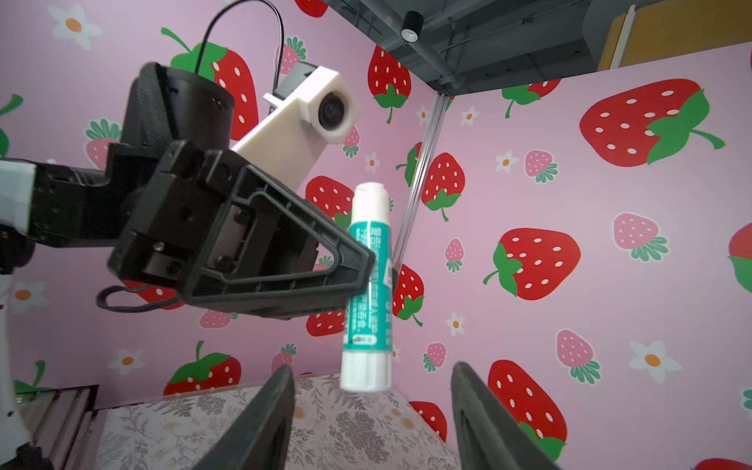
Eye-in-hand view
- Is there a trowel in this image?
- No.
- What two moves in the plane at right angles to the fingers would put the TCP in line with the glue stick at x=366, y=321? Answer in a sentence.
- For the TCP to aim directly at the glue stick at x=366, y=321, the required in-plane correction is 0.2 centimetres to the left and 1.5 centimetres up.
